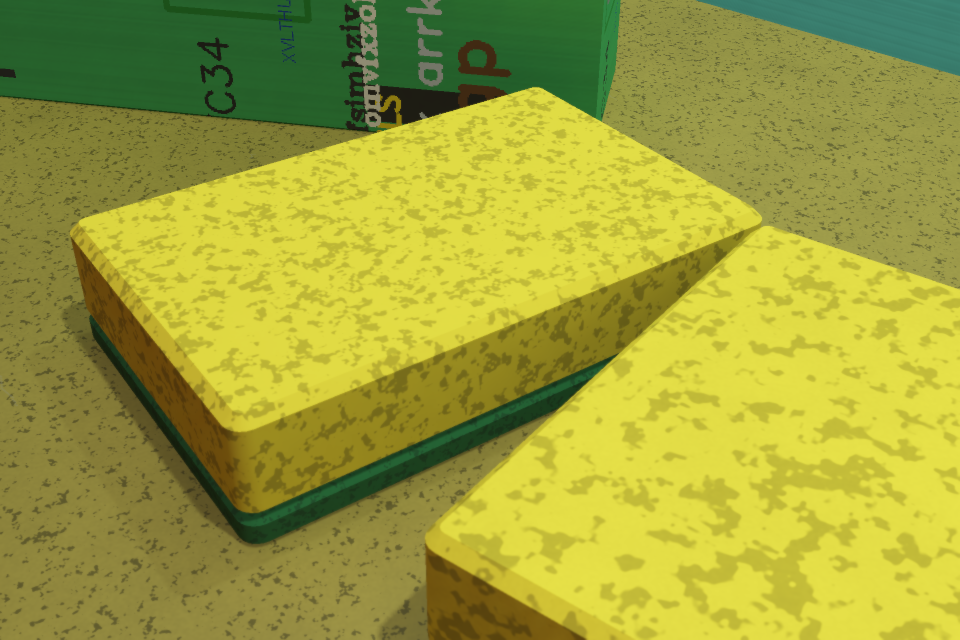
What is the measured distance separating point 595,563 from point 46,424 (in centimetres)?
11.6

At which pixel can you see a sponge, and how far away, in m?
[392,297], 0.202 m

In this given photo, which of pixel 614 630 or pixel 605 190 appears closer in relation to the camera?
pixel 614 630

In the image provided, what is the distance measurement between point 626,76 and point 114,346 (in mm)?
183

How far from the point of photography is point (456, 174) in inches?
9.40

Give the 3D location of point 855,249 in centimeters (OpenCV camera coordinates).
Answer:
(8.6, -1.6, 26.7)

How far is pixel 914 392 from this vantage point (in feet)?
0.583

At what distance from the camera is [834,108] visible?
0.329m

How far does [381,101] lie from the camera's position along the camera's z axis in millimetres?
308

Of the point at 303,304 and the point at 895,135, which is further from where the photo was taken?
the point at 895,135

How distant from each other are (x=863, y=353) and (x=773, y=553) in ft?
0.161

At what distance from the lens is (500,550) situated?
0.151 metres

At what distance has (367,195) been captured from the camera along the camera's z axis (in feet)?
0.759

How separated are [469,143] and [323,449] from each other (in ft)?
0.292

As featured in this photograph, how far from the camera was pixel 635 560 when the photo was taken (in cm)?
14.9

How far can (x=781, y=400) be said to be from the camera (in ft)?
0.577

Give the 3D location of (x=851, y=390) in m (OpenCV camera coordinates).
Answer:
(0.056, 0.011, 0.178)

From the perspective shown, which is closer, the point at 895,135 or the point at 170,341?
the point at 170,341
